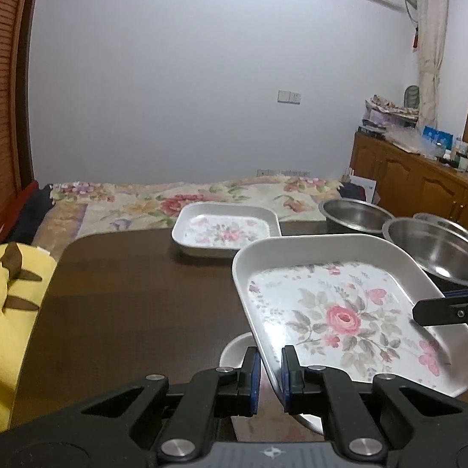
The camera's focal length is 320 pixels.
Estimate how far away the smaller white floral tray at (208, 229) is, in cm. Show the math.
Real size ≈ 15.4 cm
Opposite edges: (173, 227), (280, 233)
Size in the image = √((280 − 173)² + (233 − 227)²) = 107 px
Depth = focal length × real size / size in the image = 320 × 15.4 / 107 = 46.1 cm
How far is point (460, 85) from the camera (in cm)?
159.3
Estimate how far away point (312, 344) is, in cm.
18.4
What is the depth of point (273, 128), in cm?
208.1
